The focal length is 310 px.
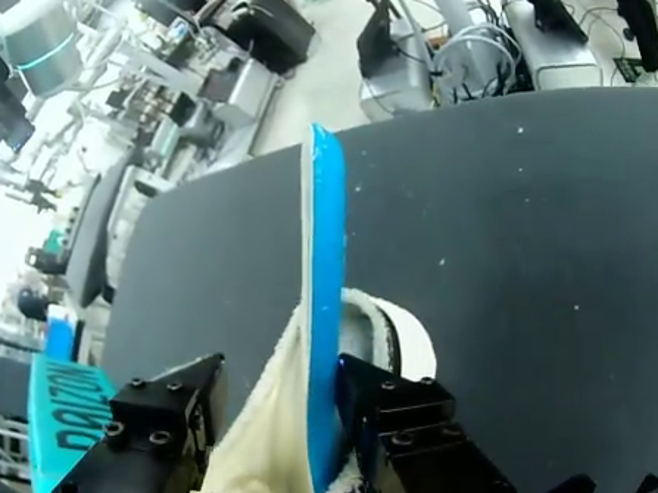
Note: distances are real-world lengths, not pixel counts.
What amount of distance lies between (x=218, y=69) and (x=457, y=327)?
6.688ft

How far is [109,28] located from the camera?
1.070m

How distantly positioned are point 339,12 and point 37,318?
5.232m

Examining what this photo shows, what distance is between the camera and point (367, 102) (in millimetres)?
911

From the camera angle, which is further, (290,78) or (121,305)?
(290,78)

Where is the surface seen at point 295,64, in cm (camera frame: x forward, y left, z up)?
(190.4, 19.5, 127.7)

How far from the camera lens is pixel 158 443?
54 millimetres

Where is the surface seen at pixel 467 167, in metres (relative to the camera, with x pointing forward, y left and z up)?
(0.180, -0.089, 0.050)

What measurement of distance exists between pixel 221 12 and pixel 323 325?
7.667ft

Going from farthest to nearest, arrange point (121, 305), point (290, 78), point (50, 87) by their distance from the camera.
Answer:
point (290, 78) > point (121, 305) > point (50, 87)

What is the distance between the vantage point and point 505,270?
0.486ft

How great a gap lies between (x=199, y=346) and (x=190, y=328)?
30 mm

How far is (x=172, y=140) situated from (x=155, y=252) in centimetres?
275.1

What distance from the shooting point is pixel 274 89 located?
190.0 centimetres

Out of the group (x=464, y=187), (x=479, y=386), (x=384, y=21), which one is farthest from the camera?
(x=384, y=21)

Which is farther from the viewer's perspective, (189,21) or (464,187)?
(189,21)

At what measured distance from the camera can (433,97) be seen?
0.853m

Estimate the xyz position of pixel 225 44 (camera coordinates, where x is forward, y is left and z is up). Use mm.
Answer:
(1861, 703, 1506)

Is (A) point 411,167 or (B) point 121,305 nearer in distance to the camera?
(A) point 411,167

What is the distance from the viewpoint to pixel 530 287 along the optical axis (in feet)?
0.447

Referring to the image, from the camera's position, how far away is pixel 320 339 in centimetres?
10.1

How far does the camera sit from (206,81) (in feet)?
5.302

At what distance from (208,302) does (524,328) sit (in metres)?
0.282
